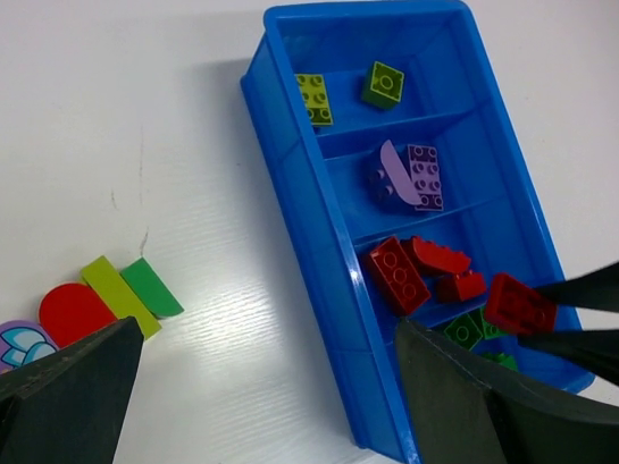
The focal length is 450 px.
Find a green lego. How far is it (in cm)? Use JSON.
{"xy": [384, 82], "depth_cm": 42.0}
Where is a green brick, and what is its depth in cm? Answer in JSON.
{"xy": [461, 331], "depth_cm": 40.5}
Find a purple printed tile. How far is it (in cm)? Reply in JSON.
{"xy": [17, 343], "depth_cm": 27.1}
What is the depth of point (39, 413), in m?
0.09
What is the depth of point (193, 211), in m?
0.35
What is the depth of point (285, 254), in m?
0.38
